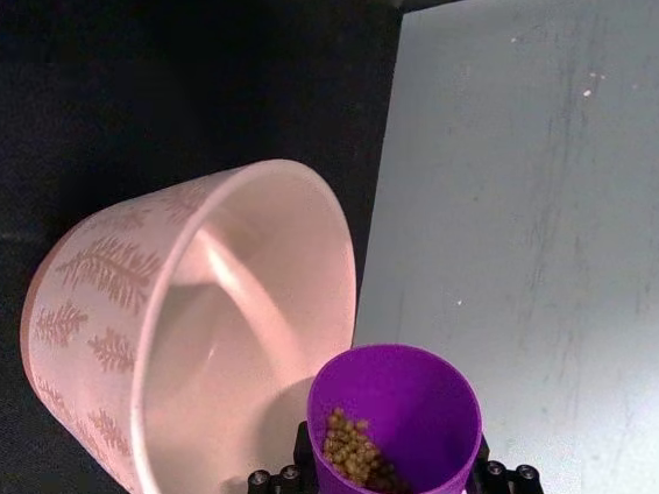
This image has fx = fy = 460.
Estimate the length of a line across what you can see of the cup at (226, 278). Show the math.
True span ~ 11.6 cm
Endpoints: (96, 458), (307, 168)
Span in pixels = sqrt((307 - 96)**2 + (458 - 168)**2) = 359 px
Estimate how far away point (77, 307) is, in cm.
13.6
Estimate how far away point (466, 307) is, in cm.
69.2
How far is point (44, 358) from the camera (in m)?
0.147
